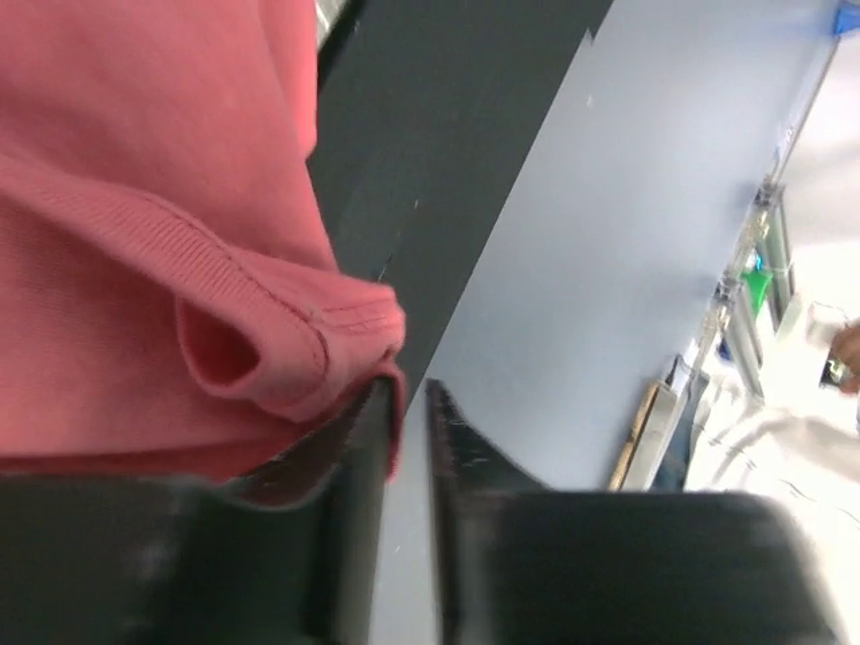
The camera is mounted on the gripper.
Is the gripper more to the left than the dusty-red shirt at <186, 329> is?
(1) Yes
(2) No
2
